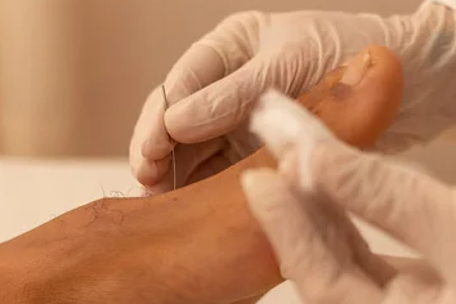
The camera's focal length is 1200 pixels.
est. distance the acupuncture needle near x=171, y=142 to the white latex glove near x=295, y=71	6.7 centimeters.
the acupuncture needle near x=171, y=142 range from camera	55.9 centimeters.
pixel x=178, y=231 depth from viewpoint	50.1 centimeters.
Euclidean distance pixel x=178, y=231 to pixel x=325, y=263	9.0 centimeters.
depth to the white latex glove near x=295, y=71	56.5 centimeters.
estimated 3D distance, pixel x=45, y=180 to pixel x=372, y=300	30.5 centimeters.
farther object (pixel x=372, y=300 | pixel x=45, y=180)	Pixel x=45, y=180.
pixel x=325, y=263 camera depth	42.9 centimeters.
